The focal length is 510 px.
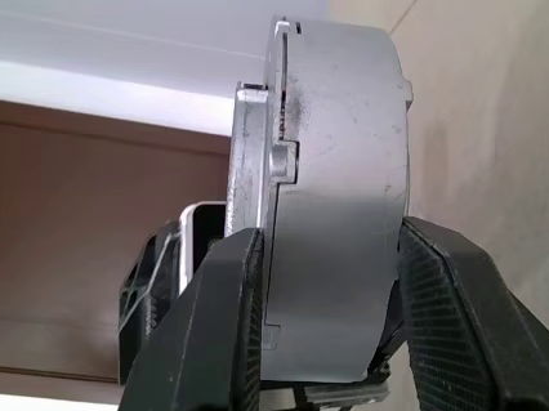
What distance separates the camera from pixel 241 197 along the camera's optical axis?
106 mm

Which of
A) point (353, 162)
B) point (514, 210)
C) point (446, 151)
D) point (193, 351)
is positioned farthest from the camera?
point (446, 151)

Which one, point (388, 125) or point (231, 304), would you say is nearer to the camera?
point (231, 304)

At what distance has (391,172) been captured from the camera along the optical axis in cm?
9.7

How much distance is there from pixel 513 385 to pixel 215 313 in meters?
0.038

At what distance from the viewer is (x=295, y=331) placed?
10.3 centimetres

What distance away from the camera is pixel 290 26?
0.365 ft

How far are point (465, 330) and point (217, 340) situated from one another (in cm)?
3.2

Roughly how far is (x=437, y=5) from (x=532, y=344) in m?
0.304

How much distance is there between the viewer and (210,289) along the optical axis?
7.3 cm

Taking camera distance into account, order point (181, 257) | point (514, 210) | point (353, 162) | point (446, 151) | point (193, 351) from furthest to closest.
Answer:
point (446, 151), point (514, 210), point (181, 257), point (353, 162), point (193, 351)

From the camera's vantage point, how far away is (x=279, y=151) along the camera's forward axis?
0.314 ft

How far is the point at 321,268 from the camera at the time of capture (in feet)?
0.322

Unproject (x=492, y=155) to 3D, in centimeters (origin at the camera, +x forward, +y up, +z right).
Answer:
(23.9, 2.4, 10.3)

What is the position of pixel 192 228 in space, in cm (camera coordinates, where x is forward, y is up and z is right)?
(14.8, -0.7, -2.4)

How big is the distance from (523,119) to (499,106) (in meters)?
0.022

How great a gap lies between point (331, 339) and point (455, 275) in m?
0.038

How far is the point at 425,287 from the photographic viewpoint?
8.1 cm

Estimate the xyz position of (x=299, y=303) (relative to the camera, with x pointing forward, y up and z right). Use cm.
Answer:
(10.0, -1.9, 0.5)

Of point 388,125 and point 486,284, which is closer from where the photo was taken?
point 486,284

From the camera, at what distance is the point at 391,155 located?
0.321 ft

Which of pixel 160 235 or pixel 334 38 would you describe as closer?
pixel 334 38
